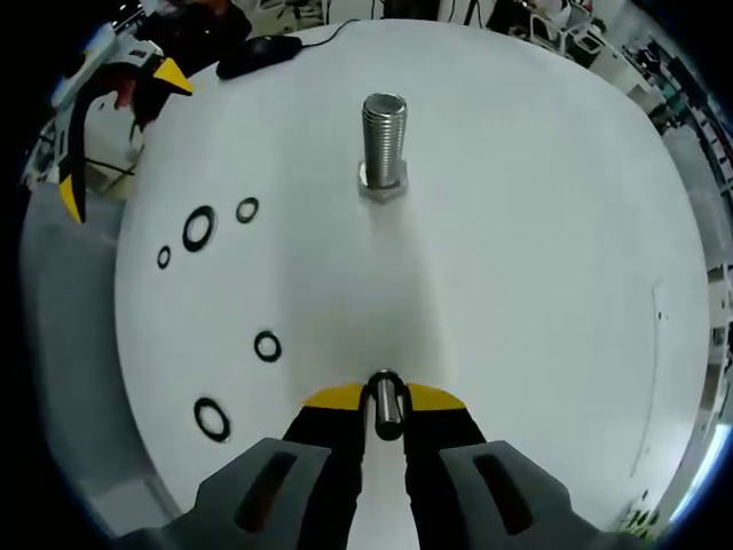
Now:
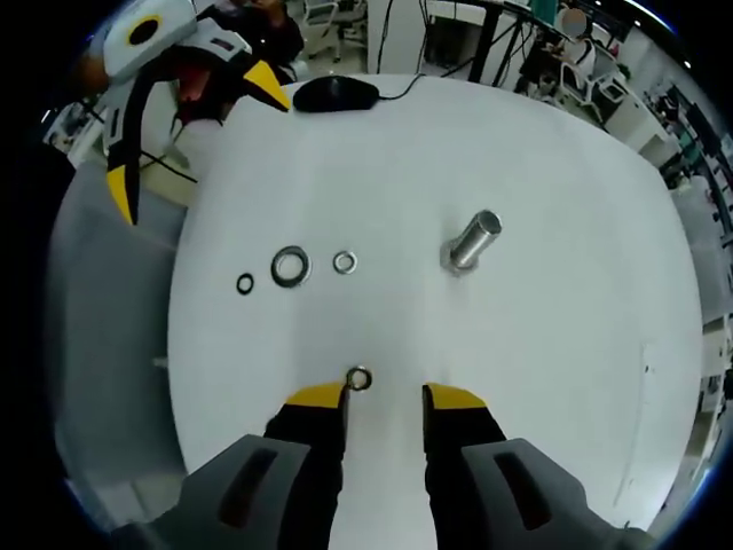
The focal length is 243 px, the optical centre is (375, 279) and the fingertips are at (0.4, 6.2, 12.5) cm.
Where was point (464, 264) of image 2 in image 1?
[386, 182]
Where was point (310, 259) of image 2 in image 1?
[218, 215]
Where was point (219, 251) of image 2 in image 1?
[147, 231]
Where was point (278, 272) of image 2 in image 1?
[189, 235]
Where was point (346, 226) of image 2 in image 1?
[266, 176]
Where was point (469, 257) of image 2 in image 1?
[387, 170]
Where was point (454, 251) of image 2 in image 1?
[369, 170]
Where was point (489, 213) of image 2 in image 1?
[387, 96]
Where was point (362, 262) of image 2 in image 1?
[271, 209]
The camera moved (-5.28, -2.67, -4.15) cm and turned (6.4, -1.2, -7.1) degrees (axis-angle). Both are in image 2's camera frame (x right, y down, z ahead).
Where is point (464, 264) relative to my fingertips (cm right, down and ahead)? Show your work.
Match in image 1: (386, 182)
Lens distortion: small
Without the rotation = (386, 182) rotated by (-6.4, 1.2, 7.1) degrees = (400, 214)
Disparity in x = 400 − 464 = -64 px
Pixels from centre = 400 − 375 = 25 px
Depth = (focal length × move right − pixels from centre × move ahead) ÷ disparity = (243 × (-5.28) − 25 × (-4.15)) ÷ (-64) = (-1283.04 − (-103.75)) ÷ (-64) = -1179.29 ÷ (-64) = 18.4 cm
Right of the camera ≈ 7.1 cm
Down from the camera ≈ -1.2 cm
From the fingertips = (right, down, depth) − fingertips = (7.1, -1.2, 18.4) − (0.4, 6.2, 12.5) = (6.7, -7.4, 5.9) cm
Between the fingers? no
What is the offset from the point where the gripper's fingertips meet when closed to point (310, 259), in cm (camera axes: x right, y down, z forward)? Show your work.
Match in image 1: (218, 215)
Lens distortion: too large to triangulate
Estimated depth ≈ 19.4 cm
Right of the camera ≈ -5.3 cm
Down from the camera ≈ -1.7 cm
From the fingertips = (right, down, depth) − fingertips = (-5.3, -1.7, 19.4) − (0.4, 6.2, 12.5) = (-5.7, -7.9, 6.9) cm
Between the fingers? no
